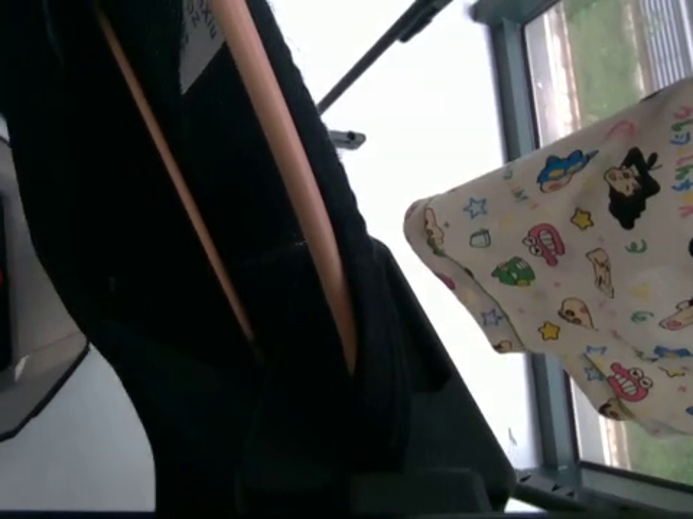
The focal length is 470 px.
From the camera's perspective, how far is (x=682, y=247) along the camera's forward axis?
1.415 feet

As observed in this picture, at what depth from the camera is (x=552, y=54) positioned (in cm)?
147.8

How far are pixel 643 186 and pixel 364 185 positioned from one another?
2.839ft

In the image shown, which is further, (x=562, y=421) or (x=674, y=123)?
(x=562, y=421)

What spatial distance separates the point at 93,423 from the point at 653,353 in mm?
913

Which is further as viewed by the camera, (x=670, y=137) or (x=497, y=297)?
(x=497, y=297)

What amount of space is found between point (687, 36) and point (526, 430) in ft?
3.573

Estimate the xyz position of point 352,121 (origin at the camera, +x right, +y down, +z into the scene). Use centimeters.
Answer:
(1.3, -37.1, 126.8)

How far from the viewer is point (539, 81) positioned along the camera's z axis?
1.518m

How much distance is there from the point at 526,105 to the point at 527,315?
1.152m

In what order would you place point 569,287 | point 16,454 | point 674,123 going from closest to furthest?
1. point 674,123
2. point 569,287
3. point 16,454

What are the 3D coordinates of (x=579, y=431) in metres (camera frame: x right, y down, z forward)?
(0.675, 0.504, 1.418)

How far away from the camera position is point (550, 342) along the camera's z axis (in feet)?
1.956

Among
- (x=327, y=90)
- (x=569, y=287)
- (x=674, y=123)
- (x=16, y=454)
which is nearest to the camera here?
(x=674, y=123)

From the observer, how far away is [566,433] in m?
1.406

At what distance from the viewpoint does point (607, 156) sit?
1.434ft

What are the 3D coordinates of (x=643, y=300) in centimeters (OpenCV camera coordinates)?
(29.1, 4.1, 48.6)

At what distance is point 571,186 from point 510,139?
1135 mm

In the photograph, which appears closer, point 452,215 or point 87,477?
point 452,215

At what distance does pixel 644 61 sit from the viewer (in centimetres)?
124.5

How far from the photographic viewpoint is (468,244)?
555 millimetres

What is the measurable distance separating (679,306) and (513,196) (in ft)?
0.611

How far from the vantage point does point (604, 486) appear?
123.1 centimetres
